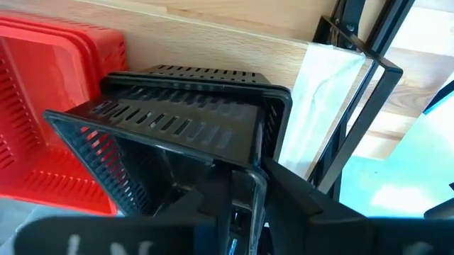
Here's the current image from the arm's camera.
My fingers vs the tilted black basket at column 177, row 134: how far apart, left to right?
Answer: 32 mm to the left.
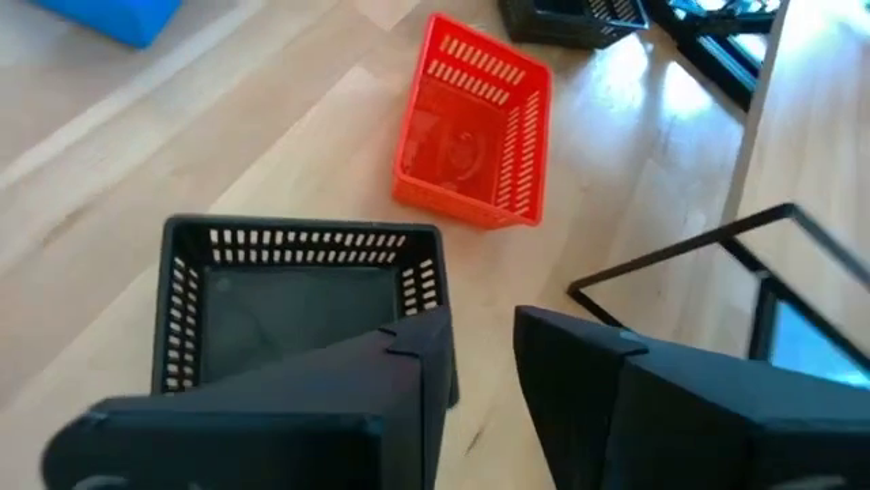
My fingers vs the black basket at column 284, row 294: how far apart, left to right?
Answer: 113 mm to the left.
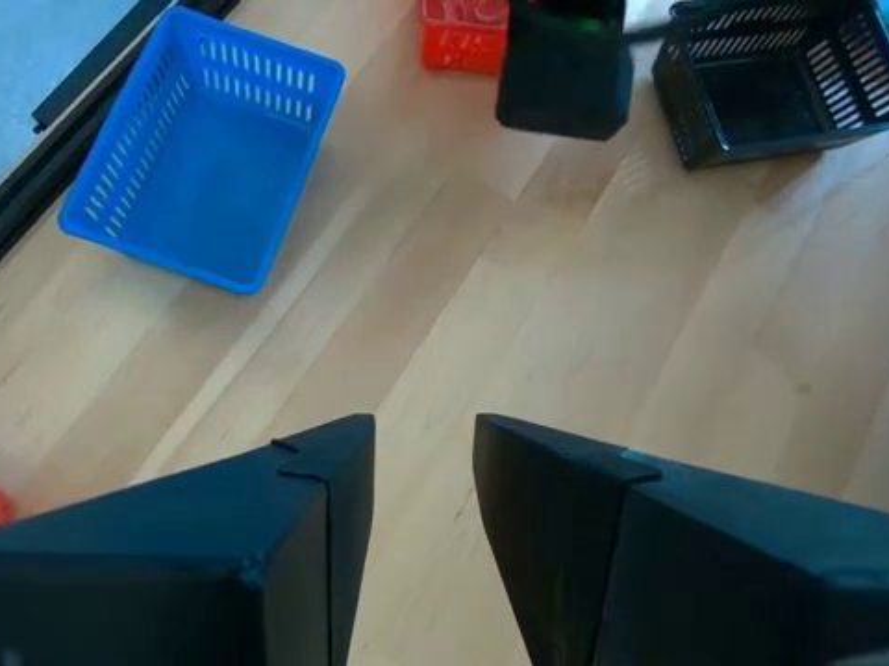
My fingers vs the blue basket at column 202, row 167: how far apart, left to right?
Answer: 122 mm to the left.
